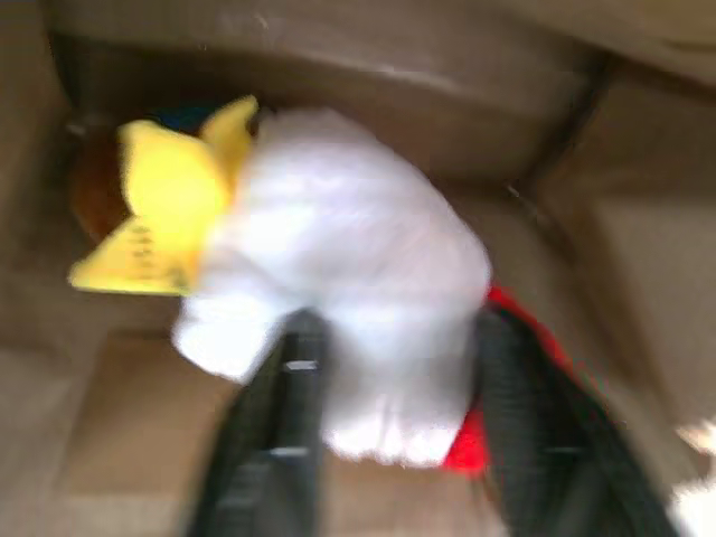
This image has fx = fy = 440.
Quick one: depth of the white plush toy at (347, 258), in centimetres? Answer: 9.3 cm
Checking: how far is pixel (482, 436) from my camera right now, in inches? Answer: 3.7 in
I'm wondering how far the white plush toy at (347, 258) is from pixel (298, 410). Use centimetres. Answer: 3.4 cm
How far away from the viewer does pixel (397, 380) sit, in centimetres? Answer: 9.3 cm
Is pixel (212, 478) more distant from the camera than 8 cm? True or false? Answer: false
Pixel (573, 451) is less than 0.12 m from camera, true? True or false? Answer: true
